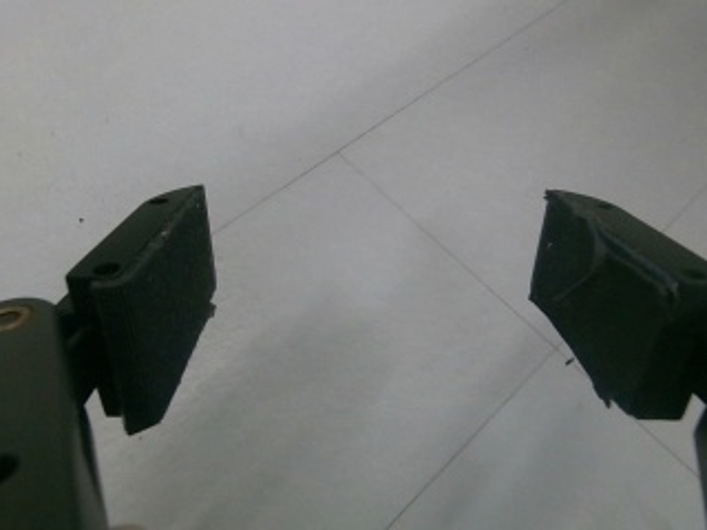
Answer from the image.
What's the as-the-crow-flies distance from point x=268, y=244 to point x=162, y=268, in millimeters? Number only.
62
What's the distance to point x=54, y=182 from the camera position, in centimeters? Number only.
15.2
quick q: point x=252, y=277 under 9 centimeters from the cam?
No.
